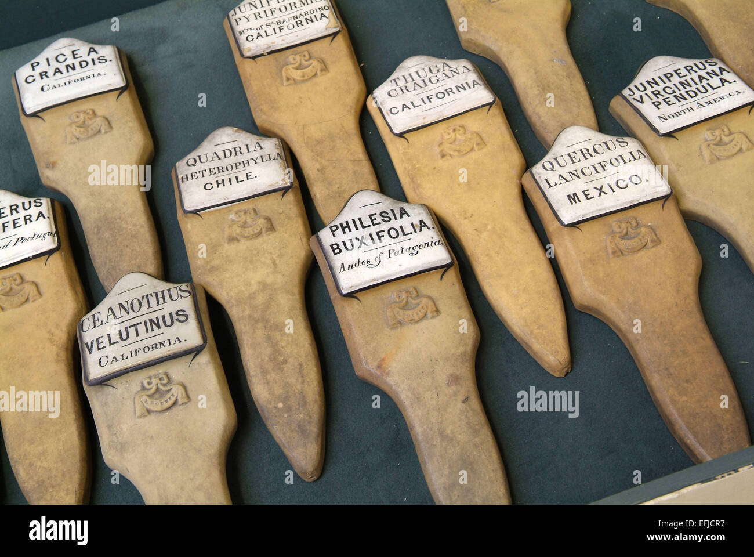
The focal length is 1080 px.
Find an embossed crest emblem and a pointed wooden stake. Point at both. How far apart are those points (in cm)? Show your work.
Embossed crest emblem: pixel (159, 394), depth ~ 62.5 cm
Pointed wooden stake: pixel (257, 278), depth ~ 65.9 cm
Gap in the image plane ~ 8.6 cm
Depth gap = 65.9 - 62.5 = 3.4 cm
Straight-line distance = sqrt(gap in the image plane**2 + depth gap**2) = sqrt(8.6**2 + 3.4**2) = 9.2 cm
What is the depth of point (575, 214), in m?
0.65
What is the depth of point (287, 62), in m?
0.73
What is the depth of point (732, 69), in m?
0.71
